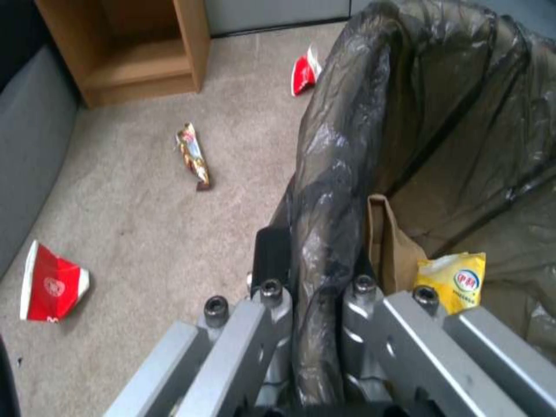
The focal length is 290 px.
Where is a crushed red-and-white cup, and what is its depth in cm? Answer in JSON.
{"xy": [55, 282], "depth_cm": 58.1}
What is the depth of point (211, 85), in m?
0.980
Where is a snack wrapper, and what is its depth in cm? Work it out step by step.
Position in the image: (186, 138)
Edge pixels: (183, 129), (204, 190)
Span in the image = √((204 − 183)² + (190 − 129)²) = 65 px
True span ≈ 17.5 cm
Depth = focal length × true span / span in the image = 290 × 17.5 / 65 = 78.1 cm
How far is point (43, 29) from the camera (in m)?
0.822
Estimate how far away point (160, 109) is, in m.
0.934
